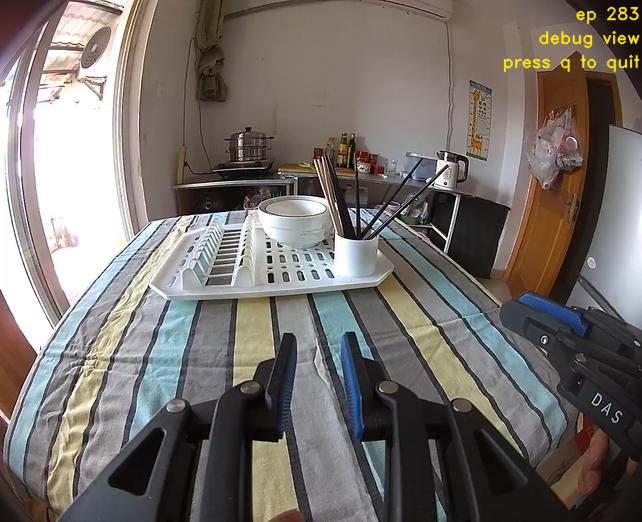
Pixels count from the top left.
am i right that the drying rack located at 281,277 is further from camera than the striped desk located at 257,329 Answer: yes
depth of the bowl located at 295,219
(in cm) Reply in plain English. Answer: The bowl located at 295,219 is at a depth of 39.5 cm.
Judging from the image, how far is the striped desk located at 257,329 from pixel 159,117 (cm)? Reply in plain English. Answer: The distance of the striped desk located at 257,329 from pixel 159,117 is about 134.7 cm.
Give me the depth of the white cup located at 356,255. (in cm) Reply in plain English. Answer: The camera is separated from the white cup located at 356,255 by 35.4 cm.
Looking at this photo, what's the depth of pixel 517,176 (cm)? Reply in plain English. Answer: Pixel 517,176 is at a depth of 137.0 cm.
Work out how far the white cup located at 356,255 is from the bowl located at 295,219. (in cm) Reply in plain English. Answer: The white cup located at 356,255 and the bowl located at 295,219 sit about 11.9 cm from each other.
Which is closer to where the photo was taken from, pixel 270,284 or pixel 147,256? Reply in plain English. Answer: Comparing pixel 270,284 with pixel 147,256, the nearer to the camera is pixel 270,284.
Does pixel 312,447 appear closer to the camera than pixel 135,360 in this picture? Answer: yes
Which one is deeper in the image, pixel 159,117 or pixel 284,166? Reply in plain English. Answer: Of pixel 284,166 and pixel 159,117, the more distant from the viewpoint is pixel 284,166.
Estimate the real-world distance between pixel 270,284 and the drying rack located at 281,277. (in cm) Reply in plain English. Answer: The drying rack located at 281,277 lies at a distance from pixel 270,284 of about 2.6 cm.
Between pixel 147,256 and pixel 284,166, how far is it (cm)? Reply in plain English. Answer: Pixel 147,256 lies at a distance from pixel 284,166 of about 116.5 cm.
